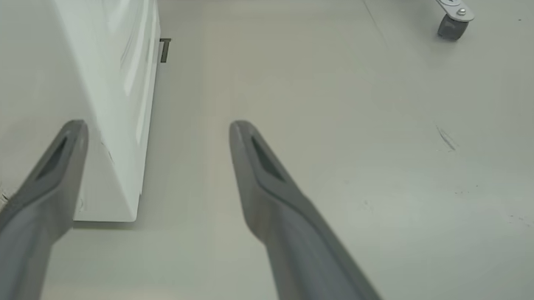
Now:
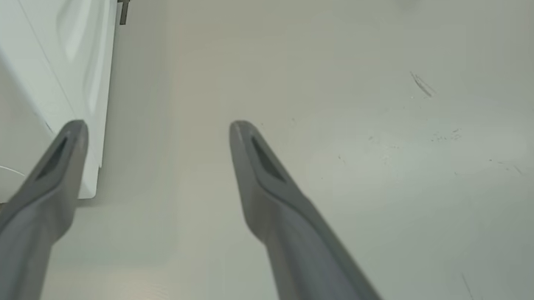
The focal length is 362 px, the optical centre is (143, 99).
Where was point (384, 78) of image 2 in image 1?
[410, 130]
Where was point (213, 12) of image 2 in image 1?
[248, 57]
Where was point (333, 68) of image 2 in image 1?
[361, 116]
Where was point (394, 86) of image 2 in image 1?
[419, 138]
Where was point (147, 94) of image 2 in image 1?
[184, 128]
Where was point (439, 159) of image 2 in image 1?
[460, 211]
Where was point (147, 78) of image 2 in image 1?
[184, 113]
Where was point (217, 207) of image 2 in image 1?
[247, 238]
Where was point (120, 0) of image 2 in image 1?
[162, 39]
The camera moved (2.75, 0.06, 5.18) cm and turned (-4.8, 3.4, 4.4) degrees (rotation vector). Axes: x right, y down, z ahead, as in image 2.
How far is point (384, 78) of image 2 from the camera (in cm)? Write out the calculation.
Same point in image 1: (410, 130)
Lens distortion: small
Corrected for the turn = (410, 130) rotated by (4.8, -3.4, -4.4) degrees = (378, 80)
Parallax in x = 378 - 384 = -6 px, too small to triangulate
Depth: about 50.0 cm
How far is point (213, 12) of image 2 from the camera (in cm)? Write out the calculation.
Same point in image 1: (248, 57)
Lens distortion: small
Corrected for the turn = (248, 57) rotated by (4.8, -3.4, -4.4) degrees = (222, 20)
Parallax in x = 222 - 213 = 9 px, too small to triangulate
Depth: about 63.1 cm
